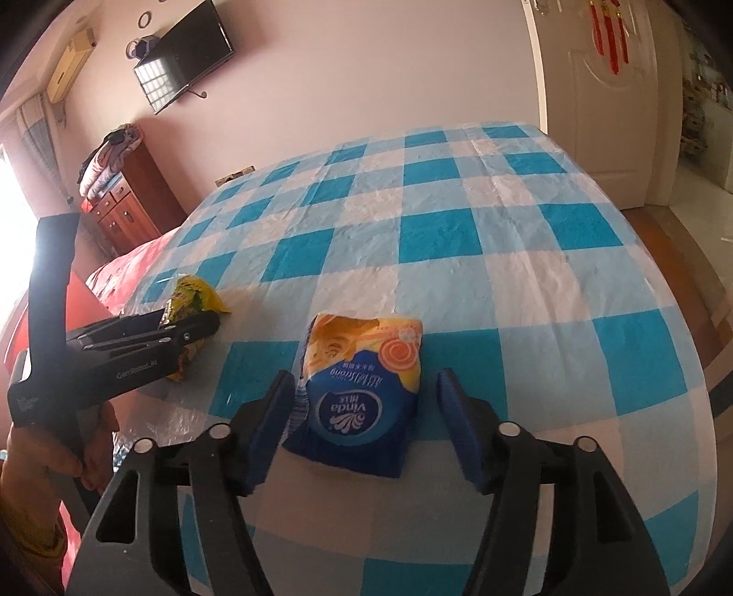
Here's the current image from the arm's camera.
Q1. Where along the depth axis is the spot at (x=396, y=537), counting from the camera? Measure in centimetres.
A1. 8.6 centimetres

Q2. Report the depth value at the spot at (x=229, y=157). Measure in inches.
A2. 56.1 inches

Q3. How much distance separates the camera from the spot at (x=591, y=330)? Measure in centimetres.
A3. 11.5 centimetres

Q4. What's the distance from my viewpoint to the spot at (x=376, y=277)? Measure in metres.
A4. 0.185 metres

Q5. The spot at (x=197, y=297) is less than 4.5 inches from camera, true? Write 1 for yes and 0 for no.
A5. 0

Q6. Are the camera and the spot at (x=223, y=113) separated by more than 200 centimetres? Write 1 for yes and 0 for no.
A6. 0

